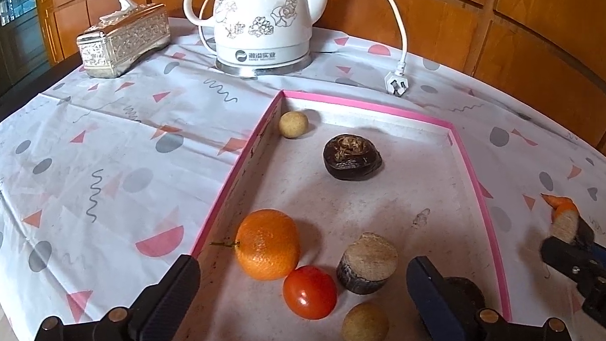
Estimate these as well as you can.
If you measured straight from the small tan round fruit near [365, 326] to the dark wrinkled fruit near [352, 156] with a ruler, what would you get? approx. 12.8 cm
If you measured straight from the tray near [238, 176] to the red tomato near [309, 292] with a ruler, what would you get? approx. 9.6 cm
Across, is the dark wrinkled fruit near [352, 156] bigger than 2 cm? yes
